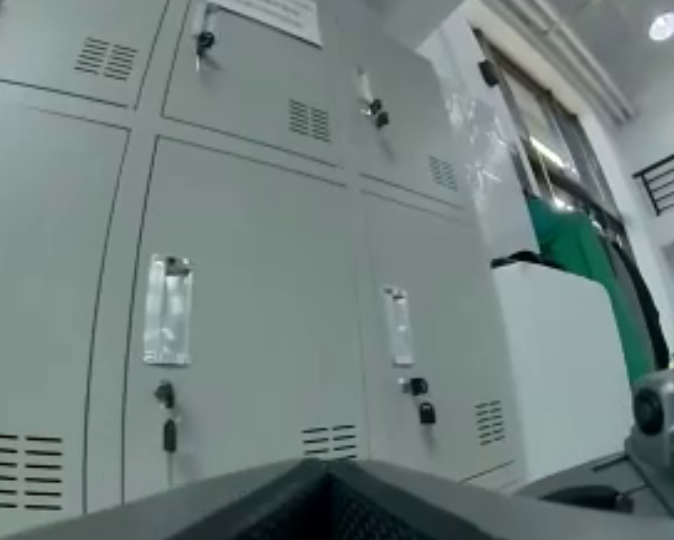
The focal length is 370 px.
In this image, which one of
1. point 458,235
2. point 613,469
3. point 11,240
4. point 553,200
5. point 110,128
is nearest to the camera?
point 613,469

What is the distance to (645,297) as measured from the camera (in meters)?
1.443

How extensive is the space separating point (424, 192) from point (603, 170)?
5.879m

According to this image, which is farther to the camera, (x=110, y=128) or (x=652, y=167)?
(x=652, y=167)

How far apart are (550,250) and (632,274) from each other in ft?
1.936

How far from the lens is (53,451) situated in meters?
0.238

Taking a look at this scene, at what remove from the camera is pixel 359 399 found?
419 mm

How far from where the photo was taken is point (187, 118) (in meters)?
0.413

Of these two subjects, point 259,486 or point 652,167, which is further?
point 652,167

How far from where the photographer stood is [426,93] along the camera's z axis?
0.775 metres

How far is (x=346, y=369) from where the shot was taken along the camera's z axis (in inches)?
16.63

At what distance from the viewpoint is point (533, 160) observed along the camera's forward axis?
301.0cm

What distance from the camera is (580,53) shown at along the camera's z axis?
13.635ft

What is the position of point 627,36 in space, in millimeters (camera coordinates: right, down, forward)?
(4095, -3246, 4008)

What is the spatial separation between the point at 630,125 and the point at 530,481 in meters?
7.000

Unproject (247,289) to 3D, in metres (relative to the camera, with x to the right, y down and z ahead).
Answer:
(-0.094, 0.021, 0.386)

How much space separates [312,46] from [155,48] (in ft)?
0.945

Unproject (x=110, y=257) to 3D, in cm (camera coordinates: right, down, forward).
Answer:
(-21.0, -1.1, 31.6)

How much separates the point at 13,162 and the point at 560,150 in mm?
4974

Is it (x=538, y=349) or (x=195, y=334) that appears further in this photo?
(x=538, y=349)

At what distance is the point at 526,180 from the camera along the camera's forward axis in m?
2.047

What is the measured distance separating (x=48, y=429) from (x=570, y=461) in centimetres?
73.5

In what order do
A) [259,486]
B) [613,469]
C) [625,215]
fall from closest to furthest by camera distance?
[259,486] < [613,469] < [625,215]
